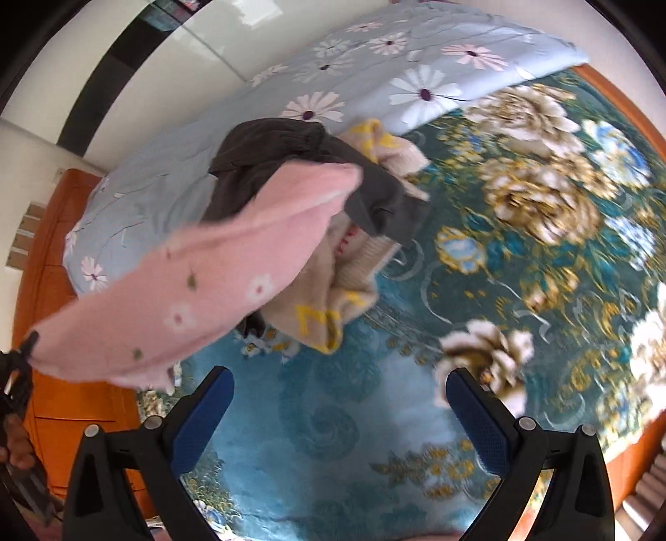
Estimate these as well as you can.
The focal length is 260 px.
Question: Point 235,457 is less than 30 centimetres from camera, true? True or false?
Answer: False.

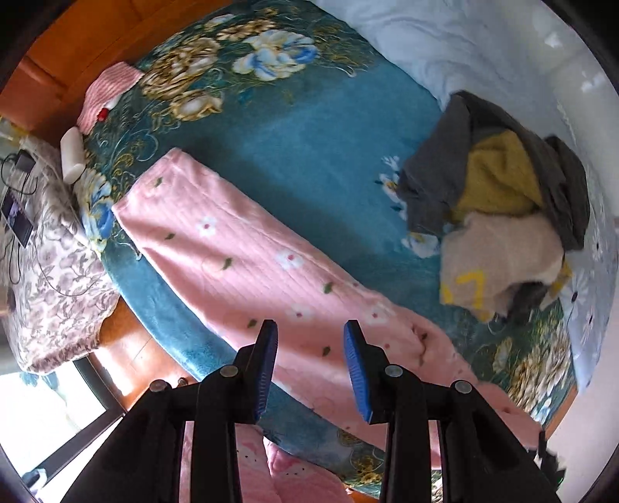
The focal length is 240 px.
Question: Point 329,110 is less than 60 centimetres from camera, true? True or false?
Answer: True.

